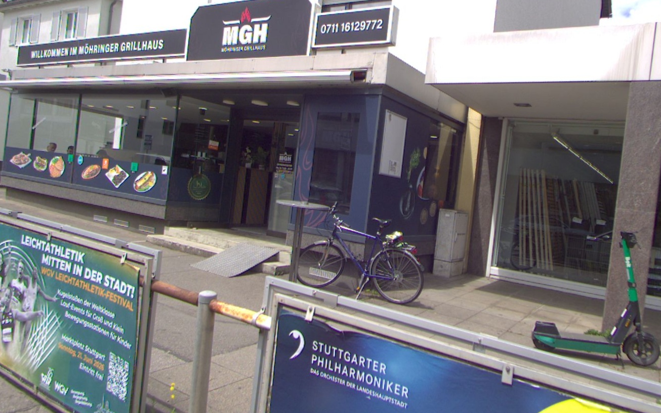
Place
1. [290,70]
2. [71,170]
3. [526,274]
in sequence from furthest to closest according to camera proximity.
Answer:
[71,170]
[526,274]
[290,70]

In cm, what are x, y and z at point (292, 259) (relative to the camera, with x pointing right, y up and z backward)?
(-56, -78, -764)

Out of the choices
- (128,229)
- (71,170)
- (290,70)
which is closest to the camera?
(290,70)

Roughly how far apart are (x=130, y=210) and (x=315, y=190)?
442cm

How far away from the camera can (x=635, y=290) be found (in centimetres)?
467

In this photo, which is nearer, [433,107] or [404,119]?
[404,119]

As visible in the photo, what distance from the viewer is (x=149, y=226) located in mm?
9770

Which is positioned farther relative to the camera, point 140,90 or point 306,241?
point 140,90

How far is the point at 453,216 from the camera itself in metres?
8.45

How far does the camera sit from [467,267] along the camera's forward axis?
897 centimetres

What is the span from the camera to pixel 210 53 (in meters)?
8.87

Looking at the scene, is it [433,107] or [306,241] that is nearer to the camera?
[306,241]

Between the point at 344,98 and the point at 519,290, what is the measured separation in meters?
4.14

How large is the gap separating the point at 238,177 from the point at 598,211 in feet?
23.9

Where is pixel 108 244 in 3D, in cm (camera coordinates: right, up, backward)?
(-369, -60, -868)

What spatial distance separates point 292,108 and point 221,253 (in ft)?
9.13

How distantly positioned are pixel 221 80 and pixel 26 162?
7.09 metres

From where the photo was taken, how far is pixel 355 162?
6931 millimetres

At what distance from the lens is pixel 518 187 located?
9187 mm

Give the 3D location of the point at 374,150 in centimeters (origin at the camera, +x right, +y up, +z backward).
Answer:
(60, 73, -671)

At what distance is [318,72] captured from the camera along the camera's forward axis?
287 inches

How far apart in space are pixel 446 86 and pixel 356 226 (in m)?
2.29

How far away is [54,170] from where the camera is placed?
11655 millimetres
